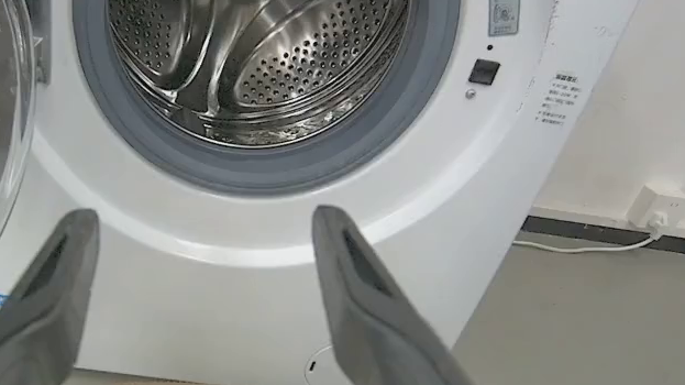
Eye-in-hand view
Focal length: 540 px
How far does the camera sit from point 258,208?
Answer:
Approximately 23 in
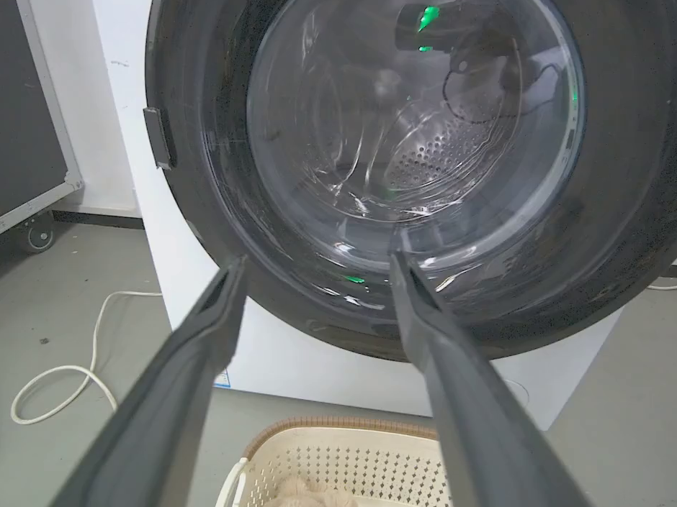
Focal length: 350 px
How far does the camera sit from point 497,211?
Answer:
Approximately 16 in
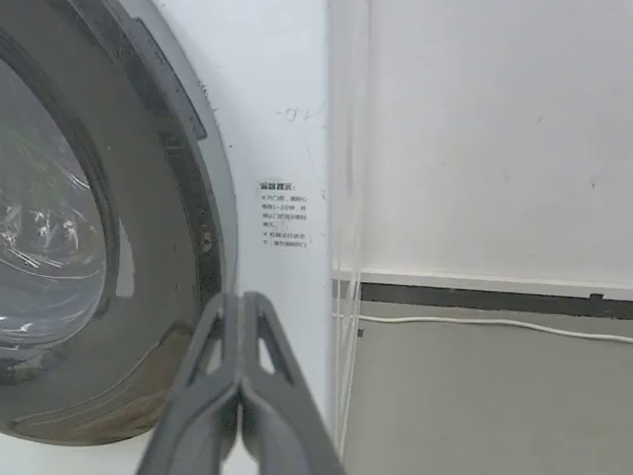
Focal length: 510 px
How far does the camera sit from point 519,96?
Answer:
Approximately 32 in
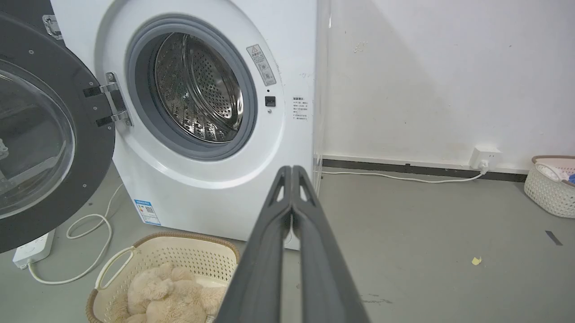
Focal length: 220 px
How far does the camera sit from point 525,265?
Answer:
Approximately 24 in
